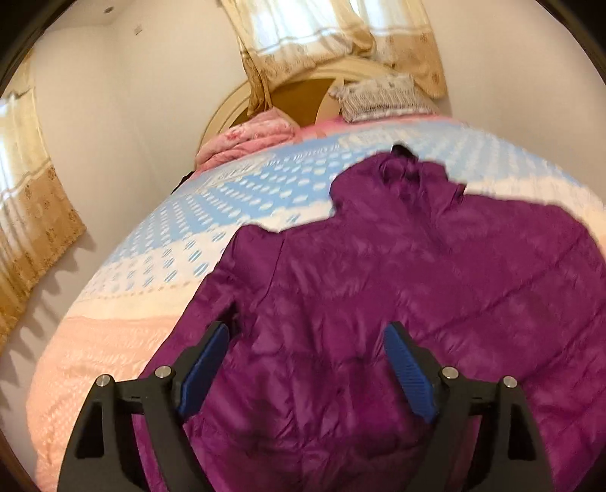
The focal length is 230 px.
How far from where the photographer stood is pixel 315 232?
277mm

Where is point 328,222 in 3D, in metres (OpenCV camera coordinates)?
(0.031, -0.052, 0.299)

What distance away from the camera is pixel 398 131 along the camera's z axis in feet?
2.492

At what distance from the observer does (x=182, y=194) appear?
2.998ft

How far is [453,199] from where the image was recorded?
26.2 centimetres

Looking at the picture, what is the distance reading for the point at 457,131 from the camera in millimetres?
650

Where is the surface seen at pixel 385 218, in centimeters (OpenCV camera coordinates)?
(9.9, -5.4, 27.6)

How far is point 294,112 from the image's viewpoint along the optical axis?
1366 millimetres

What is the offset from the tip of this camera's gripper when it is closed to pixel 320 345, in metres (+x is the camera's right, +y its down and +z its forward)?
(0.011, 0.024, 0.028)

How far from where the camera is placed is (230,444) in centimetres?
11.4

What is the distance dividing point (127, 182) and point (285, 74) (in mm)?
1450

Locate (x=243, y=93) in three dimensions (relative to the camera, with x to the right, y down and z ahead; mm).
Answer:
(-430, -1182, 1283)

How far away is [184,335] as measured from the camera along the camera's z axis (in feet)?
0.723

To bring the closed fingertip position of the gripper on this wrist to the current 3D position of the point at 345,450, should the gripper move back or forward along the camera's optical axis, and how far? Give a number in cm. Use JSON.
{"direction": "back", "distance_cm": 3.0}

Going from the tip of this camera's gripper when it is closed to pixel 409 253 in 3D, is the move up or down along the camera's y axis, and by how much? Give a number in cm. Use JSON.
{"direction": "up", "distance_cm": 4.4}

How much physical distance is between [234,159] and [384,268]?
1146 millimetres

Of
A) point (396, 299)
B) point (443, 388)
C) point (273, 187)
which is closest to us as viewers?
point (443, 388)

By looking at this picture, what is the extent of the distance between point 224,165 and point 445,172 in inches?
40.41

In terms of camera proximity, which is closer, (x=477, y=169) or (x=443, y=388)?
(x=443, y=388)

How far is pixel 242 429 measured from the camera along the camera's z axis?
0.120 m

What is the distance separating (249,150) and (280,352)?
1.175 m

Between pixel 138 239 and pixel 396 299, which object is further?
pixel 138 239

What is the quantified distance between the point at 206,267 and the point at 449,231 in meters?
0.347

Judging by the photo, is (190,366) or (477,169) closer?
(190,366)

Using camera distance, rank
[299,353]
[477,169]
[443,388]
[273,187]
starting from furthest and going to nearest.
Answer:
[273,187] > [477,169] > [299,353] > [443,388]

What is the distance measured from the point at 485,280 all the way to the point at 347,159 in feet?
1.697

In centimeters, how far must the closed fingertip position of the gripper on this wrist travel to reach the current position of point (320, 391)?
4.7
